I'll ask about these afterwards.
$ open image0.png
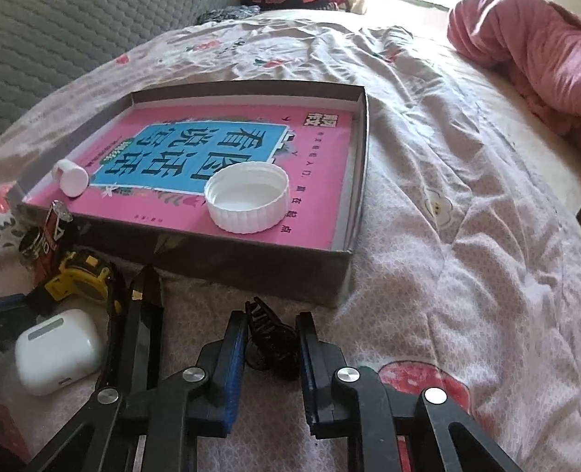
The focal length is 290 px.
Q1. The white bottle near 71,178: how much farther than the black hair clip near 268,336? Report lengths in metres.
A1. 0.071

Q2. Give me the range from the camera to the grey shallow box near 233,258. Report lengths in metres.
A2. 0.126

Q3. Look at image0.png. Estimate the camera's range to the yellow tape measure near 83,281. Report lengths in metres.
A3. 0.130

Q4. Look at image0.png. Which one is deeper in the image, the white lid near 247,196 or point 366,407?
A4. white lid near 247,196

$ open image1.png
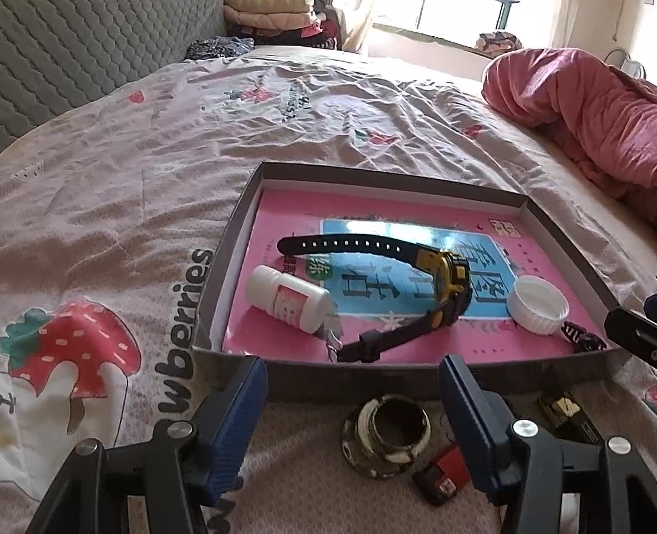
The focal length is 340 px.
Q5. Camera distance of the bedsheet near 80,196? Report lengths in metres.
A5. 0.275

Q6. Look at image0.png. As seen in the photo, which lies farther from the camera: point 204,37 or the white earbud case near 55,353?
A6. point 204,37

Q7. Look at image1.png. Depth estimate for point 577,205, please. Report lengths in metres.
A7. 0.462

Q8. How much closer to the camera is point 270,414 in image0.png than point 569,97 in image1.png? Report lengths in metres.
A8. 0.527

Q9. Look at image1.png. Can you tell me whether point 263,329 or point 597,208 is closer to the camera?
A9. point 263,329

